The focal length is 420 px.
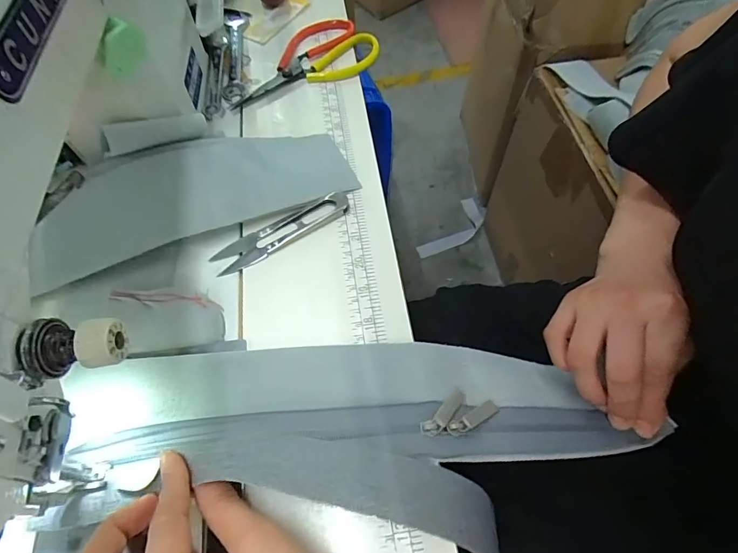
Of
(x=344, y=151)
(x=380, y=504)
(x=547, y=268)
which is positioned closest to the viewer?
(x=380, y=504)

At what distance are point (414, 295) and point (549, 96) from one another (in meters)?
0.520

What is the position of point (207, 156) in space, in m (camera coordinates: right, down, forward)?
(-0.133, -0.099, 0.346)

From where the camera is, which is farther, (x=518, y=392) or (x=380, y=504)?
(x=518, y=392)

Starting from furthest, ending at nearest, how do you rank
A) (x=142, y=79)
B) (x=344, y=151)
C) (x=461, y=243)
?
(x=461, y=243), (x=344, y=151), (x=142, y=79)

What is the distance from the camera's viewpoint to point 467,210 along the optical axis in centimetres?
119.7

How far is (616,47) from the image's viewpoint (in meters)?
0.783

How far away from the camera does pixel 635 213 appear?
35.2cm

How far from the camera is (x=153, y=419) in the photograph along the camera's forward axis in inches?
10.48

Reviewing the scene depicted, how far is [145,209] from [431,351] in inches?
9.92

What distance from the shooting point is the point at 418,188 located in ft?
3.968

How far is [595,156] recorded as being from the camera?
0.654 metres

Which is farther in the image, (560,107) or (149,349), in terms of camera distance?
(560,107)

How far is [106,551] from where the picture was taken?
0.662 ft

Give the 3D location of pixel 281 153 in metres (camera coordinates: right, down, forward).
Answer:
(-0.077, -0.107, 0.366)

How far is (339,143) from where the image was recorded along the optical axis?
0.388 meters

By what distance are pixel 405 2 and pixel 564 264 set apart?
1181mm

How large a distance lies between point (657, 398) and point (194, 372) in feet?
0.976

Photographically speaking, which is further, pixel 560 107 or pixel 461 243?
pixel 461 243

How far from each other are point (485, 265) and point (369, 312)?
859 millimetres

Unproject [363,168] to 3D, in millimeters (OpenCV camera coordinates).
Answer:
(-5, -96, 374)

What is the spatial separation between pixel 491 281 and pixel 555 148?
0.410 m

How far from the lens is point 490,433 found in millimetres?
267
